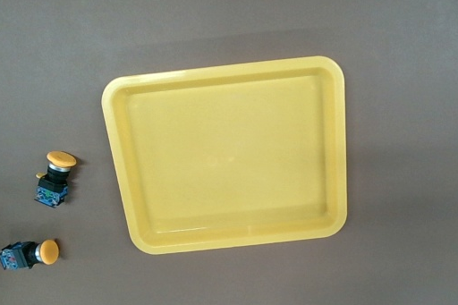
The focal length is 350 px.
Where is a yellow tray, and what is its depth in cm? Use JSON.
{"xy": [238, 156], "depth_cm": 52.4}
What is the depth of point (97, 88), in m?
0.491
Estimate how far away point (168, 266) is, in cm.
57.6
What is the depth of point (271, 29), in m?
0.474
